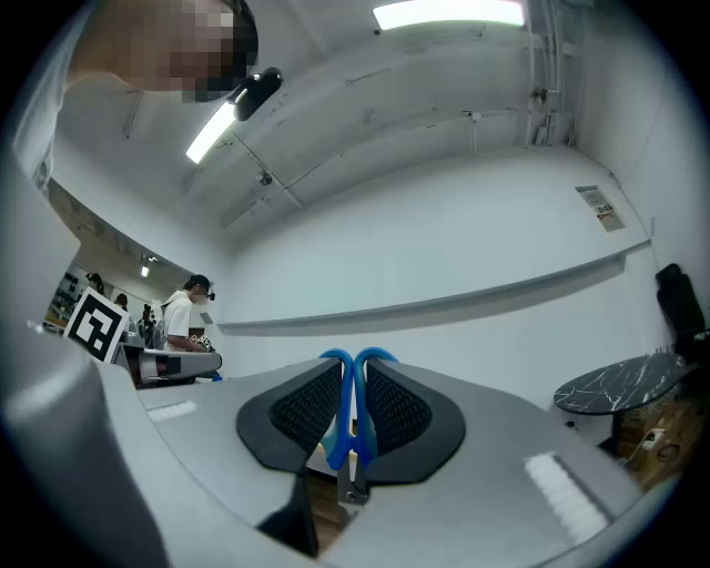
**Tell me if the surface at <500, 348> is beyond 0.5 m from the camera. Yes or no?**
yes

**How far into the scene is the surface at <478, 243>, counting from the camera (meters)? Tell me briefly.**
The depth at the surface at <478, 243> is 1.05 m.

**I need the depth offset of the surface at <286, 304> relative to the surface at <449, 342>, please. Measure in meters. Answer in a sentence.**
The additional distance from the camera to the surface at <286, 304>, beyond the surface at <449, 342>, is 0.55 m.

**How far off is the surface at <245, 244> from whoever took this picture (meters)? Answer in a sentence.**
In this image, the depth of the surface at <245, 244> is roughly 2.62 m.

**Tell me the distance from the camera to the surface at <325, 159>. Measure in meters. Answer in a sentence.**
The estimated depth of the surface at <325, 159> from the camera is 1.59 m.

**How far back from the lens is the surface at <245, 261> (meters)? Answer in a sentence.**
Looking through the camera, the surface at <245, 261> is about 2.36 m away.

